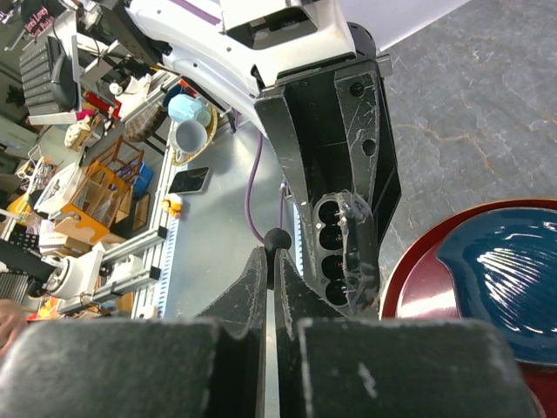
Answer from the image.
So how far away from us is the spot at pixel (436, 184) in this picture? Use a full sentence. The spot at pixel (436, 184) has a depth from the camera of 19.2in.
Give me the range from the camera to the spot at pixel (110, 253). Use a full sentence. The spot at pixel (110, 253) appears at a camera distance of 37.0in.
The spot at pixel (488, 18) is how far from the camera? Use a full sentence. From the look of it, the spot at pixel (488, 18) is 21.8in from the camera.
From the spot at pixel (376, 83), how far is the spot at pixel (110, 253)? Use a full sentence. The actual distance between the spot at pixel (376, 83) and the spot at pixel (110, 253) is close to 36.9in.
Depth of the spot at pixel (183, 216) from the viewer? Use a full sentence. Seen from the camera, the spot at pixel (183, 216) lies at a depth of 33.3in.
